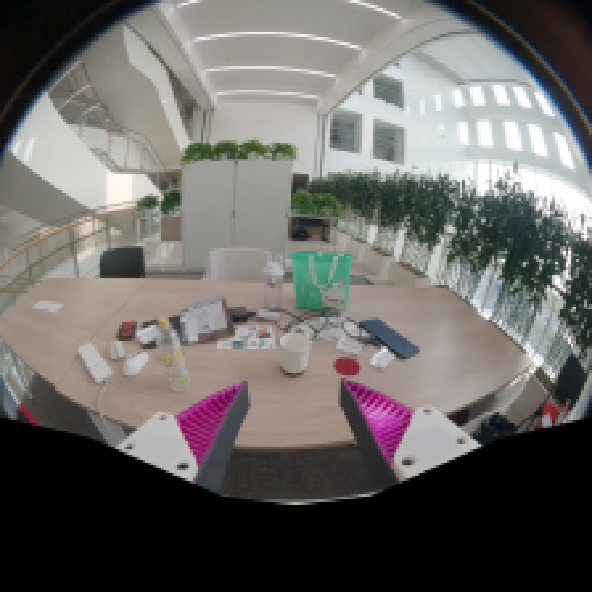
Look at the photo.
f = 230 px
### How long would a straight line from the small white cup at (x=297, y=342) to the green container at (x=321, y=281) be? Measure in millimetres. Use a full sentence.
The Euclidean distance from the small white cup at (x=297, y=342) to the green container at (x=321, y=281) measures 378 millimetres.

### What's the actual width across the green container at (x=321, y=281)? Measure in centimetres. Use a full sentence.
The width across the green container at (x=321, y=281) works out to 23.2 centimetres.

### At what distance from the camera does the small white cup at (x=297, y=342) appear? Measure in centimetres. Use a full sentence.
The small white cup at (x=297, y=342) has a depth from the camera of 69.8 centimetres.

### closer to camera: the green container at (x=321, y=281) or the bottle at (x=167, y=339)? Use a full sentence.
When the green container at (x=321, y=281) and the bottle at (x=167, y=339) are compared by distance to the camera, the closer is the bottle.

